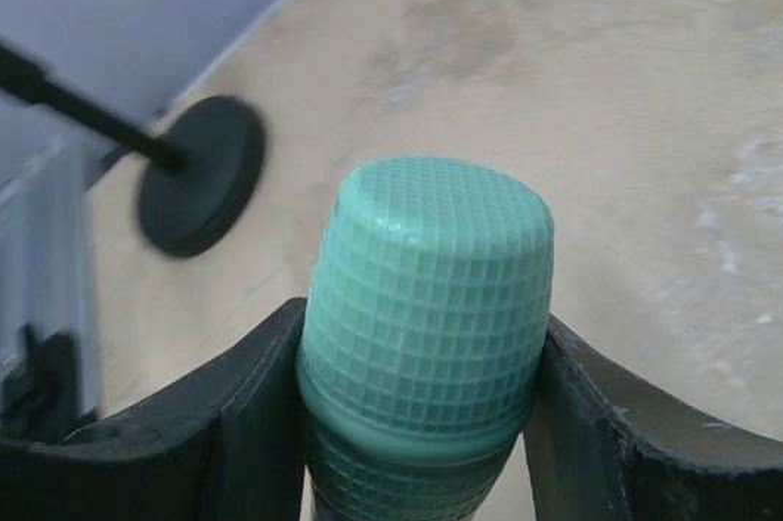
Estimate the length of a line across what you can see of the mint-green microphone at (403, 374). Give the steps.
Actual span ≈ 4.0 cm
Edges: (298, 357), (533, 396)
Apparent span = √((533 - 298)² + (396 - 357)²) = 238 px
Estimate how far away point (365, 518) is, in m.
0.113
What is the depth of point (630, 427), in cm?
7.3
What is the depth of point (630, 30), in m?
0.274
